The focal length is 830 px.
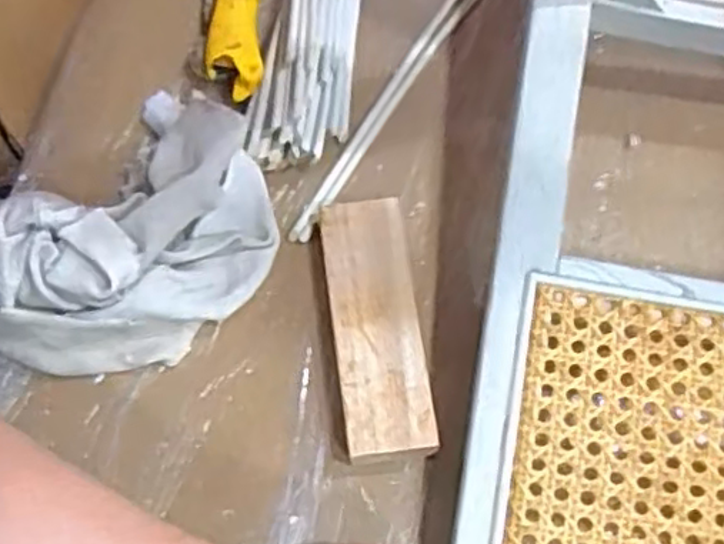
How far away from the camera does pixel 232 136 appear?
0.510m

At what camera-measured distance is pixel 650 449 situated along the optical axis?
1.426ft

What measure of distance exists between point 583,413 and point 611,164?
20.5 centimetres

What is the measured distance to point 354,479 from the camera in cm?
48.0

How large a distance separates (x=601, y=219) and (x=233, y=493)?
0.298 metres

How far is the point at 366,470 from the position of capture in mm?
482

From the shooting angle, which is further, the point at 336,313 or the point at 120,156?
the point at 120,156

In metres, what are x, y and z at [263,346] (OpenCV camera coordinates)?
(-0.061, 0.047, 0.518)

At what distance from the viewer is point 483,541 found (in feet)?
1.398

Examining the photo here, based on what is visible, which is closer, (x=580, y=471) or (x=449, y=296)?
(x=580, y=471)

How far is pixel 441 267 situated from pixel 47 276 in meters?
0.239

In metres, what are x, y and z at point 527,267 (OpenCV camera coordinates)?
(0.093, -0.001, 0.465)

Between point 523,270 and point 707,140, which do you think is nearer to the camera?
point 523,270

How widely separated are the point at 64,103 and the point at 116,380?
22.6 cm

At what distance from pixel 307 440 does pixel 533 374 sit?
13.9cm

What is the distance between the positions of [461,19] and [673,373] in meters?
0.318

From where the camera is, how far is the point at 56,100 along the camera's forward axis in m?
0.618

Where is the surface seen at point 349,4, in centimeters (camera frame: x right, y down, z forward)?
(-0.8, -18.6, 60.2)

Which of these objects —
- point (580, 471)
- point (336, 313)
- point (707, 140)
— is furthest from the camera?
point (707, 140)

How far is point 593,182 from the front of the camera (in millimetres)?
567

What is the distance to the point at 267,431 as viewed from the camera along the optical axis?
0.492m

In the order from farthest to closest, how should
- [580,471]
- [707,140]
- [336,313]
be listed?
[707,140] → [336,313] → [580,471]

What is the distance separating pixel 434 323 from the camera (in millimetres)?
518
